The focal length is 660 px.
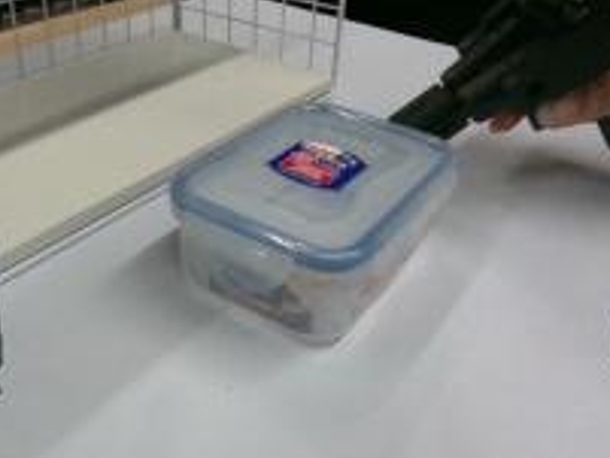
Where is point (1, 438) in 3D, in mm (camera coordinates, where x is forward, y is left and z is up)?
(220, 105, -72)

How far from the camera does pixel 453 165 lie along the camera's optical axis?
0.312 meters

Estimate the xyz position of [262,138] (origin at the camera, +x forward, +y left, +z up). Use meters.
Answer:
(0.309, 0.021, 0.043)

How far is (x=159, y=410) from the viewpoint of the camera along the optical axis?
0.238 m

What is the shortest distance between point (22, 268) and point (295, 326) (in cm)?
12.8

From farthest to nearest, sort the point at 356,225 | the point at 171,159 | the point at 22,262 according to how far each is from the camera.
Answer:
1. the point at 171,159
2. the point at 22,262
3. the point at 356,225

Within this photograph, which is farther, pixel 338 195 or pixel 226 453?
pixel 338 195

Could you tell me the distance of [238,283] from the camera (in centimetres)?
27.3

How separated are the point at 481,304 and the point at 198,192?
0.138 m

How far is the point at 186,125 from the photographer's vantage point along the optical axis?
15.55 inches

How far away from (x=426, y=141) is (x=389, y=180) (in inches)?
1.79

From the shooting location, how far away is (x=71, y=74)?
44.5 centimetres

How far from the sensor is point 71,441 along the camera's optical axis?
22.2cm

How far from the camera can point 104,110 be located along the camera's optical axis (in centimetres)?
40.2

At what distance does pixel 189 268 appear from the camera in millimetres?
286

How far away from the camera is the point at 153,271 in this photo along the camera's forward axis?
30.2 cm

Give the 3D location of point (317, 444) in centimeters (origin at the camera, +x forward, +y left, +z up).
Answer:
(23.3, -0.4, -7.5)

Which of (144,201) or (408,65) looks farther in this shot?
(408,65)

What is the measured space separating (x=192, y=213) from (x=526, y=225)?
0.193 m

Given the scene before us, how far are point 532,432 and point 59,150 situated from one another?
27.2 cm

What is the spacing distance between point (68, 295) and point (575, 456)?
8.22 inches

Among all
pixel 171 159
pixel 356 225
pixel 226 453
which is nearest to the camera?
pixel 226 453

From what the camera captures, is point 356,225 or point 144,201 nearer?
point 356,225
